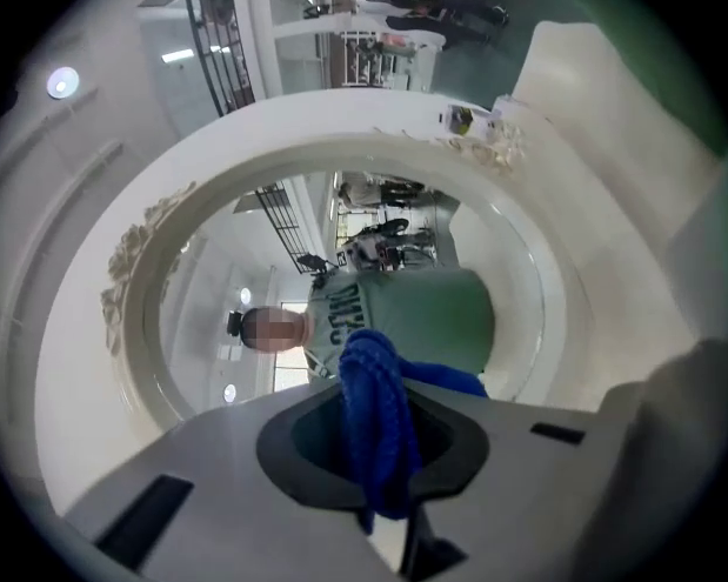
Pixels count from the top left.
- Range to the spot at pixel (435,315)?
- 53.3 cm.
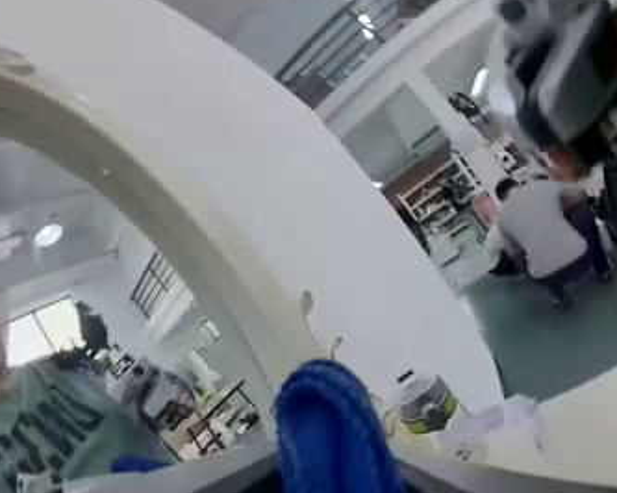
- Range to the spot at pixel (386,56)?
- 318.3 cm.
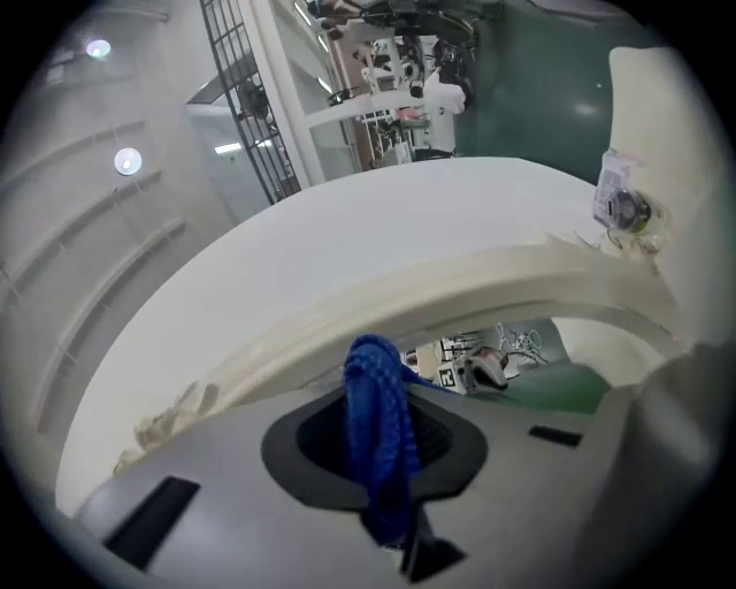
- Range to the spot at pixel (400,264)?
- 14.7 cm.
